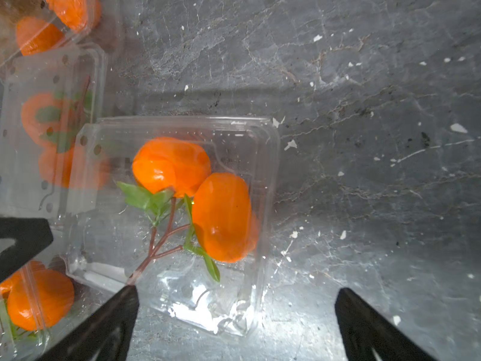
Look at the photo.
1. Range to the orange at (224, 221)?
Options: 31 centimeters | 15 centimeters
15 centimeters
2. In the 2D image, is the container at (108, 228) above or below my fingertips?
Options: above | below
above
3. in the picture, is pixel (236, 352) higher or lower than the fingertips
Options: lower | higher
lower
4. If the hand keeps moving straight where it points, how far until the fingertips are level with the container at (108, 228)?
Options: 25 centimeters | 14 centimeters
14 centimeters
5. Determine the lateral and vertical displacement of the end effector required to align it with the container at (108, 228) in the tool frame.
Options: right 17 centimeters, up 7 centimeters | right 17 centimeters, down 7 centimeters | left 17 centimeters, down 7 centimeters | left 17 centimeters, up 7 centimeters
left 17 centimeters, down 7 centimeters
